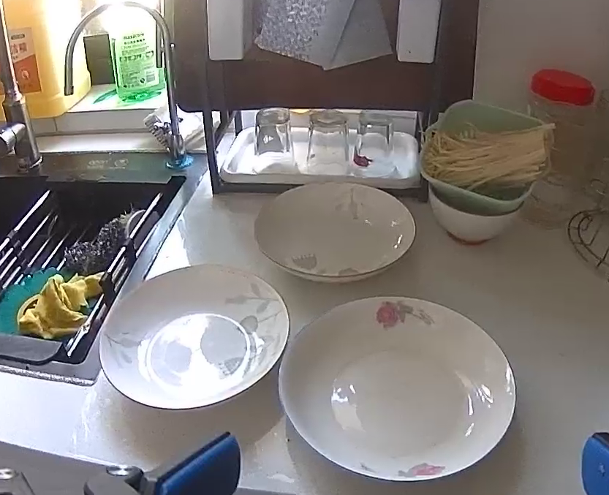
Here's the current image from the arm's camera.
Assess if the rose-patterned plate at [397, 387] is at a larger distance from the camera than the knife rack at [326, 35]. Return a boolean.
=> False
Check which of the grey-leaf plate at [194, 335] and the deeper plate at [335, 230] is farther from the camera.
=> The deeper plate.
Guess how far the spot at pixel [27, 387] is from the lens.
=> Approx. 50.8 cm.
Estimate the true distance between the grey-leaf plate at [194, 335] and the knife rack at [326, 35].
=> Approx. 37.6 cm.
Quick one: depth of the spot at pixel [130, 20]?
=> Approx. 85.7 cm.
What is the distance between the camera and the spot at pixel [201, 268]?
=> Approx. 58.9 cm.
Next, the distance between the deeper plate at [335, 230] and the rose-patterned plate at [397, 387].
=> Approx. 25.4 cm.
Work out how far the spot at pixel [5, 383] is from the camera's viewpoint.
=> Approx. 51.2 cm.
